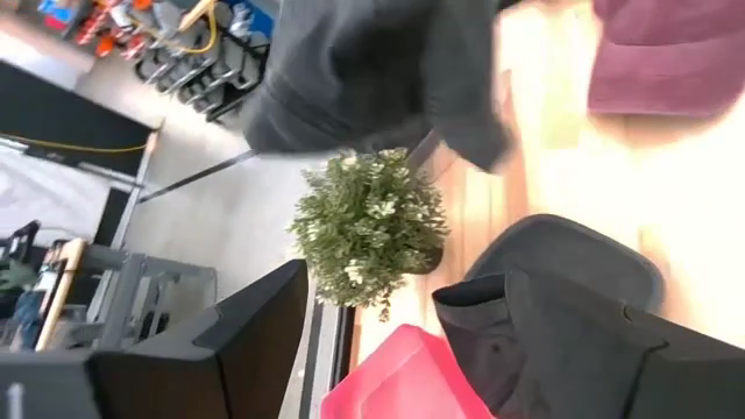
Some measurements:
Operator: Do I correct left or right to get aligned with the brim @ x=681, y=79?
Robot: right
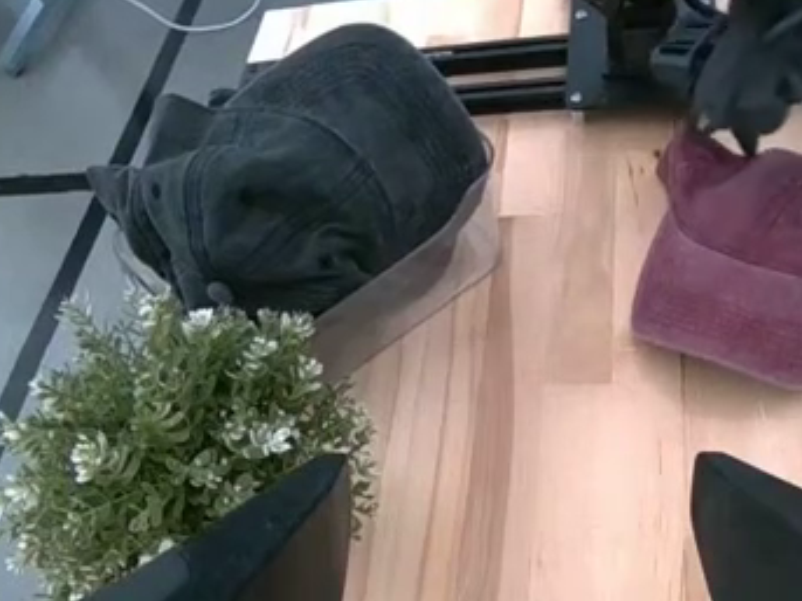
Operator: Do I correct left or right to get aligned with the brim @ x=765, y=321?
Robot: right
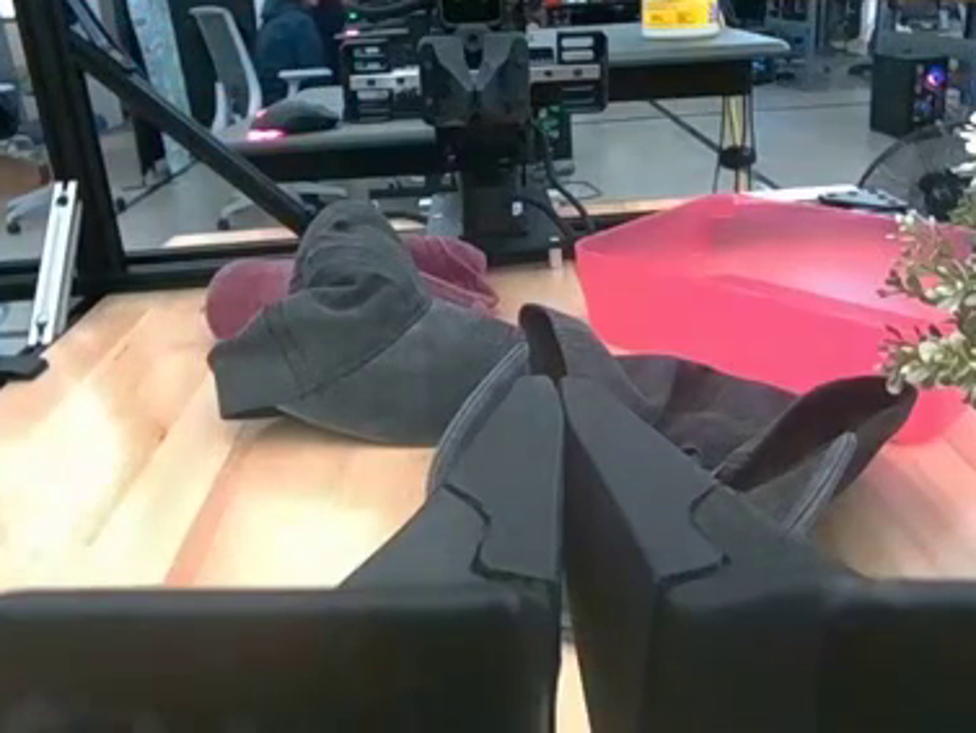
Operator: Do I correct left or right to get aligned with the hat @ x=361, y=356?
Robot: left
